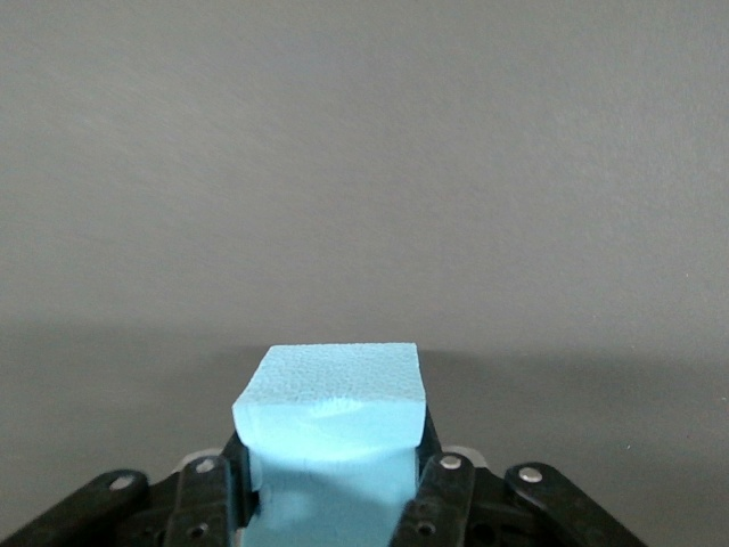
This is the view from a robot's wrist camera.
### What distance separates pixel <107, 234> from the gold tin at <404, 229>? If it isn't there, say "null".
null

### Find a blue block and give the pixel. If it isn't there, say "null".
<332, 403>

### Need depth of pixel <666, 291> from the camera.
21.0 cm.

